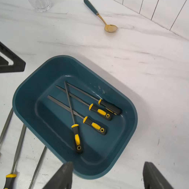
**Question:** Which one's further back, the spot at pixel x=178, y=96 or the gold spoon seen at x=100, y=16?
**Answer:** the gold spoon seen at x=100, y=16

**Question:** What's the depth to the spot at pixel x=119, y=107 (cm)?
**Answer:** ~29.7 cm

**Question:** Work out how far the spot at pixel x=119, y=107 is from the gold spoon seen at x=100, y=16. Report lengths in cm.
**Answer:** ~33.2 cm

**Question:** So how far is the spot at pixel x=162, y=171 from the spot at pixel x=136, y=142 (cm)?
**Answer:** ~7.5 cm

**Question:** Report the depth value at the spot at pixel x=149, y=72. Report lengths in cm.
**Answer:** ~34.9 cm

**Question:** Distance from the spot at pixel x=149, y=72 to the spot at pixel x=178, y=96 (cm)?
**Answer:** ~10.0 cm

